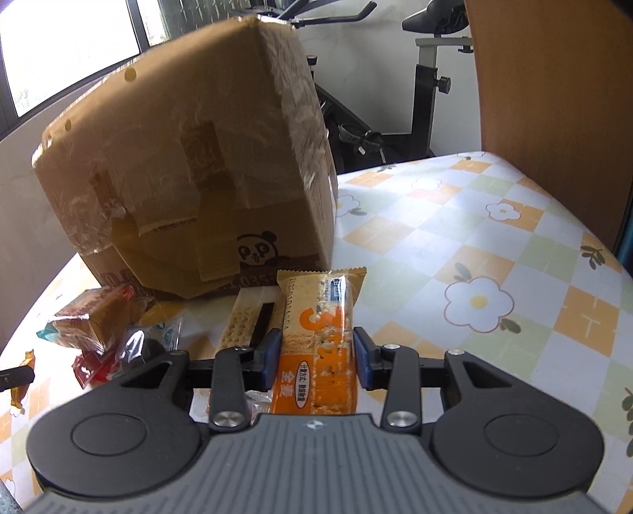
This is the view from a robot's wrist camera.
The estimated depth of point (516, 108) from the camera is 352 millimeters.
Measured from the camera, point (400, 225) sits behind point (474, 371) by 230 millimeters.
The estimated depth of point (453, 124) from the camera is 957 millimeters.
The camera depth at point (309, 46) is 1159 millimeters.
The camera depth at point (165, 117) is 167 millimeters.
